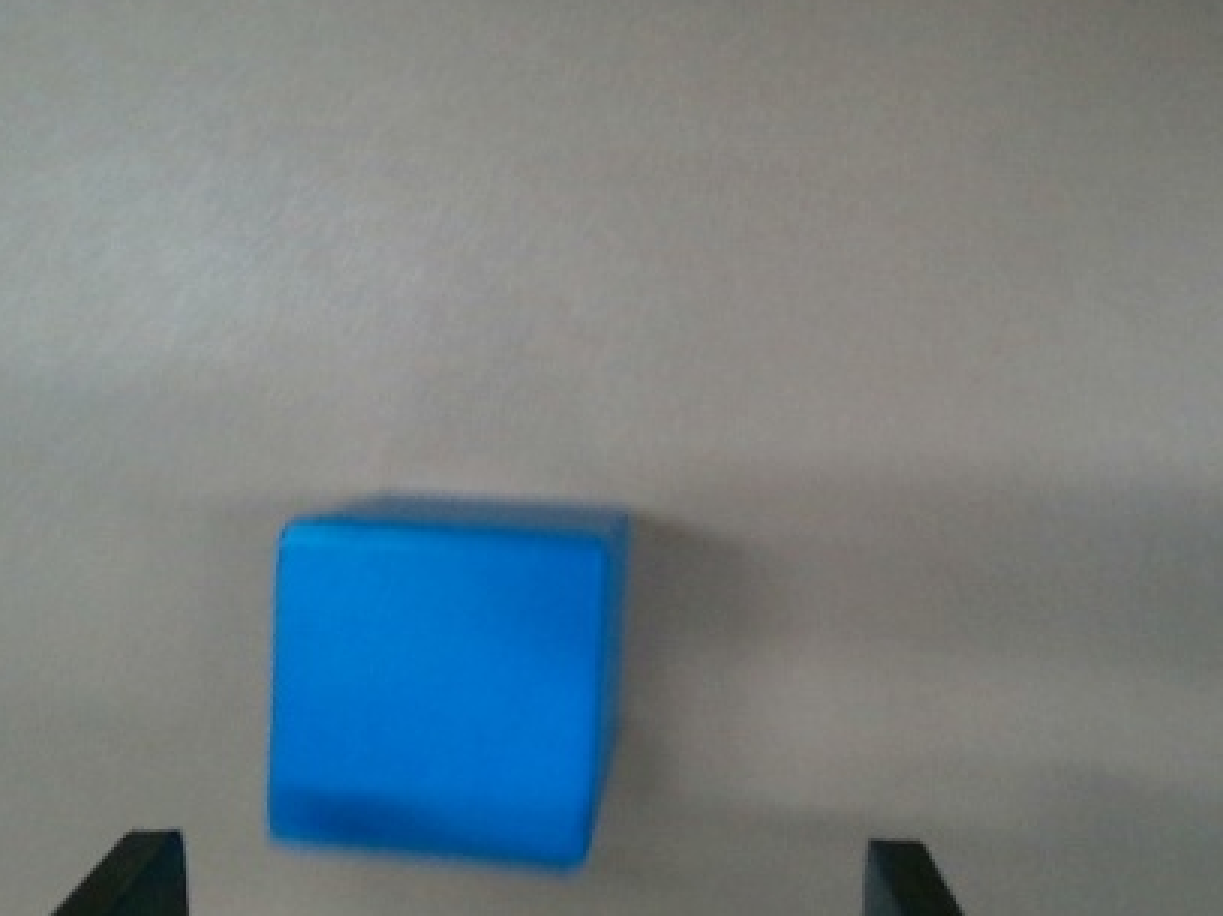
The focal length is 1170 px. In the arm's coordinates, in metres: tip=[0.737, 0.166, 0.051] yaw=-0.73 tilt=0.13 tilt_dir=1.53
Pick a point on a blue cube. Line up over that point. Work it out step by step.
Blue cube: at (449, 683)
Spot straight below the gripper: (545, 848)
Error right in the image ≈ -0.013 m
Error up in the image ≈ 0.026 m
Image right, in the arm's axes = (cos(yaw), sin(yaw)) = (cos(-0.73), sin(-0.73)) = (0.745, -0.667)
Image up, in the arm's axes = (-sin(yaw), cos(yaw)) = (0.667, 0.745)
Move = error right · image right + error up · image up = -0.013 · (0.745, -0.667) + 0.026 · (0.667, 0.745) = (0.008, 0.028) m
Goal = tip + move = (0.737, 0.166) + (0.008, 0.028) = (0.745, 0.194) m
Length of the move = √(0.008² + 0.028²) = 0.029 m
Lined up to begin with (within 0.02 m)? 0.029 ≥ 0.02, so no
